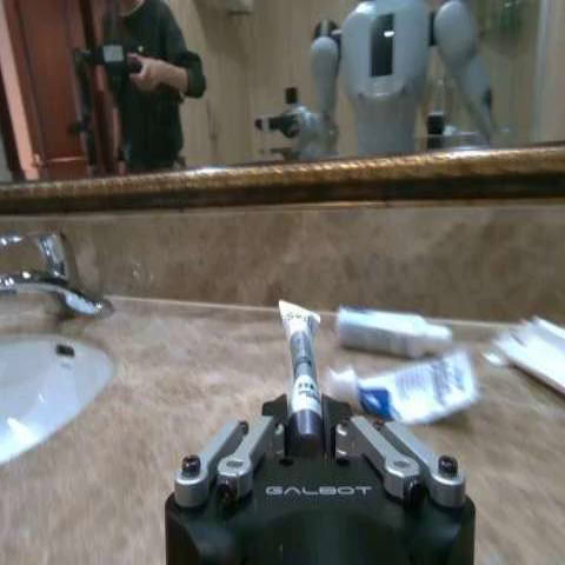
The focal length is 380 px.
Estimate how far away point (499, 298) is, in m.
0.517
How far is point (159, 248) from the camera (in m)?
0.695
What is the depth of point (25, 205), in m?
0.779
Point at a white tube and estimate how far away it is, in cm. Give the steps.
Location: (385, 332)
Edges: (337, 328), (451, 340)
Size in the image = √((451 − 337)² + (340 − 328)²) = 115 px
Real size ≈ 13.6 cm
Distance from the camera = focal length × real size ÷ size in the image = 380 × 13.6 ÷ 115 = 44.9 cm
